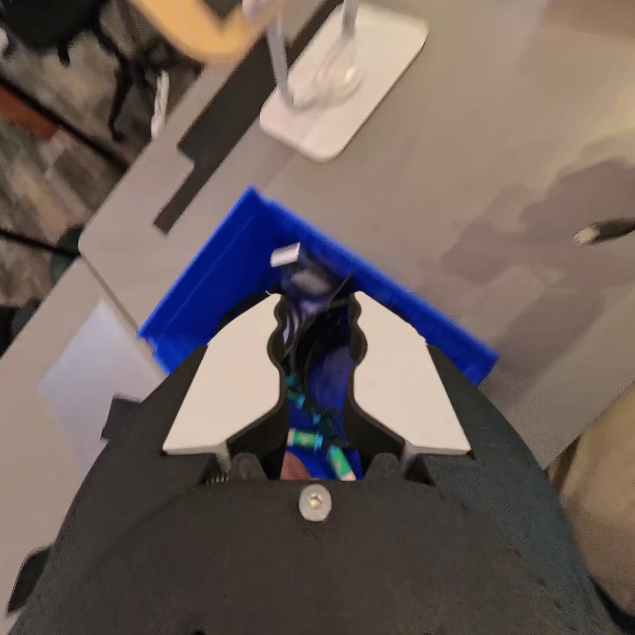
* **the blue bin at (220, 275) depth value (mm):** 328
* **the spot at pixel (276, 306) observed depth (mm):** 114
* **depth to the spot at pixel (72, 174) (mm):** 1751
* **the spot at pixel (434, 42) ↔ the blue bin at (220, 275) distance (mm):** 425
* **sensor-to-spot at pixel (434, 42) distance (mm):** 361
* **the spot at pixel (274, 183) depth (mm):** 402
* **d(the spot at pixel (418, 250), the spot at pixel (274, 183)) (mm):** 237
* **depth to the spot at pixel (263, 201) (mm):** 293
